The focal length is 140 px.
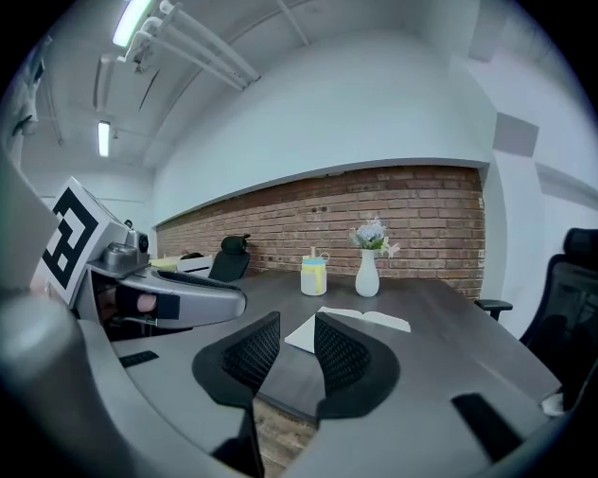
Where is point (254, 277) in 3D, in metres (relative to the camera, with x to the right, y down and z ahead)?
(-0.298, 0.258, 0.909)

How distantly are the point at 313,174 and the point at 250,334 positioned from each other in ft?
3.213

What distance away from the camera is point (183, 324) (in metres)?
0.080

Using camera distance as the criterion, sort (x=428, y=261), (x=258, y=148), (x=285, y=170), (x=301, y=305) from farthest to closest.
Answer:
(x=258, y=148), (x=285, y=170), (x=428, y=261), (x=301, y=305)

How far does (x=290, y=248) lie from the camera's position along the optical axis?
42.40 inches

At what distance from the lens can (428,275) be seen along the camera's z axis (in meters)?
0.681

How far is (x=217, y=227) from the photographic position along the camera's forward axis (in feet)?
4.842

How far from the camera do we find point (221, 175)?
1243 mm

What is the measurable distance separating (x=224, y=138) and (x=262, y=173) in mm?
797

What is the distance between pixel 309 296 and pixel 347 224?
526 millimetres

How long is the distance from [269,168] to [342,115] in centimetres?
63.4

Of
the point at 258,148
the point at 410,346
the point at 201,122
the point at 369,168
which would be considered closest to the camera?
the point at 410,346

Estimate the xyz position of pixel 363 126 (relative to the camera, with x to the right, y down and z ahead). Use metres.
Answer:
(0.398, -0.690, 0.709)

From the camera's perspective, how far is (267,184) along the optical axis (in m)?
1.046

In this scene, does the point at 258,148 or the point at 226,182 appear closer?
the point at 258,148

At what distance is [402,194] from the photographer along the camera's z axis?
2.465 ft

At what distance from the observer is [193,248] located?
1.734m

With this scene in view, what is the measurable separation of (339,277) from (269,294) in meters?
0.454

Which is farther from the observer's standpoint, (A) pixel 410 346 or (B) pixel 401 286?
(B) pixel 401 286

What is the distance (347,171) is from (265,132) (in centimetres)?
74.5

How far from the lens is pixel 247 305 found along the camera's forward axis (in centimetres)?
52.8

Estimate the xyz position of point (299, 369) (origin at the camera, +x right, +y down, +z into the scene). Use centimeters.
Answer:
(0.2, 27.1, 23.6)

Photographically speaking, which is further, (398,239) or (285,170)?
(285,170)
